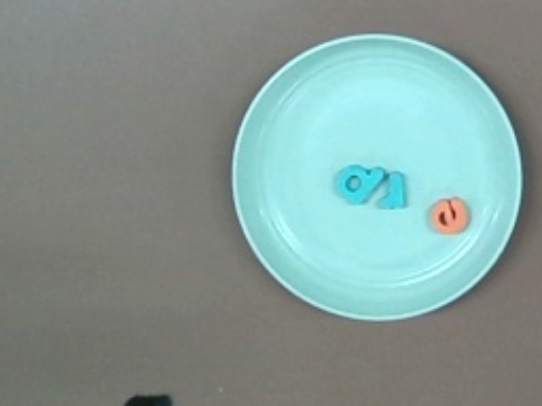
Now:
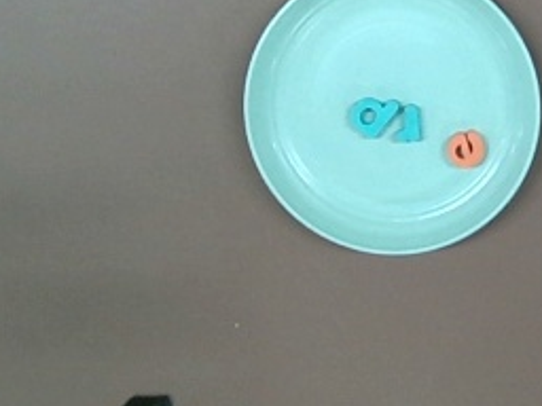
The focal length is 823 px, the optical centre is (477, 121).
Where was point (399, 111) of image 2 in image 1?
[383, 178]
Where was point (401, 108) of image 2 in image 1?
[385, 176]
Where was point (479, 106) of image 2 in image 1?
[462, 174]
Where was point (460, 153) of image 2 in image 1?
[443, 219]
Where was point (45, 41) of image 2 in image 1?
[40, 107]
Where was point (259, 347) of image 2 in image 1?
out of view
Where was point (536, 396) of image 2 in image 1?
out of view
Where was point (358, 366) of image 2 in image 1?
out of view
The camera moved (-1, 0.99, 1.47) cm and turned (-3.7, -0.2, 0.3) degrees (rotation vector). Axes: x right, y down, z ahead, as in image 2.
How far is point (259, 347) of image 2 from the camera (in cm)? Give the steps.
In image 1: out of view, so can't triangulate
Depth: about 60.5 cm
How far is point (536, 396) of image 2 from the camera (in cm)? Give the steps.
In image 1: out of view, so can't triangulate
Depth: about 60.8 cm
